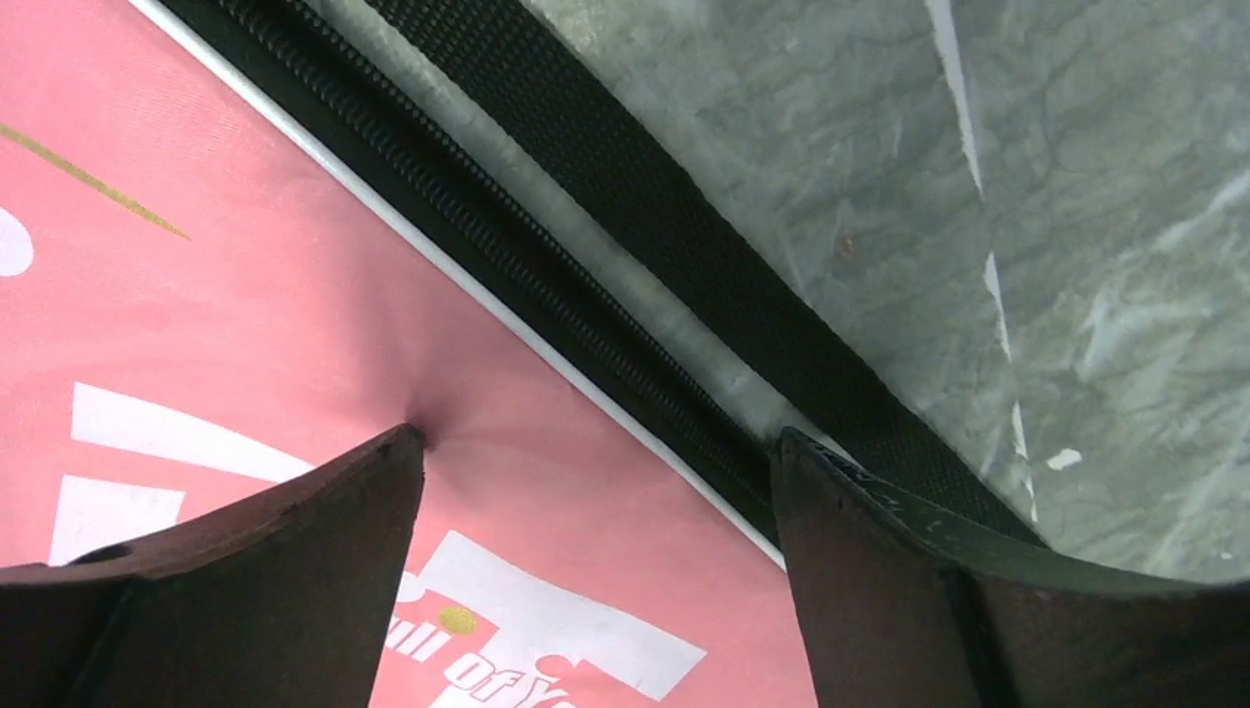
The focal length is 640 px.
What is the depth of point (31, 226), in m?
0.118
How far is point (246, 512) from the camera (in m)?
0.090
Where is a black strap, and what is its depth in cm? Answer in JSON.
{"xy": [488, 43], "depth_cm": 10.8}
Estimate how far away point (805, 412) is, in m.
0.148
